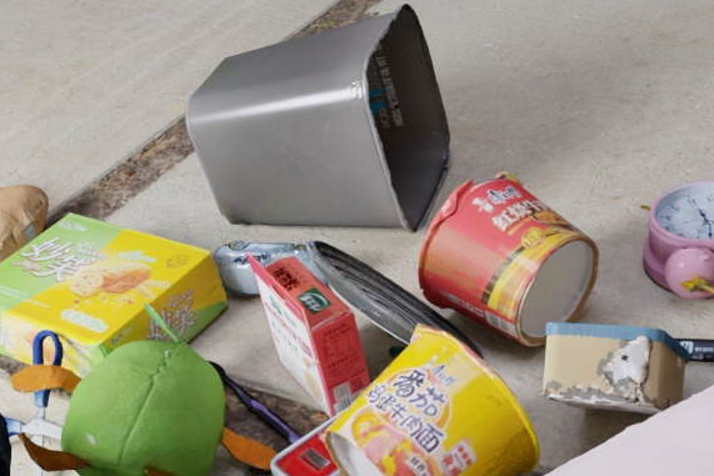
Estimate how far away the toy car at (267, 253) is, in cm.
112.7
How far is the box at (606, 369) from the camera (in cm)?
86.5
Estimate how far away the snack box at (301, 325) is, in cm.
98.2
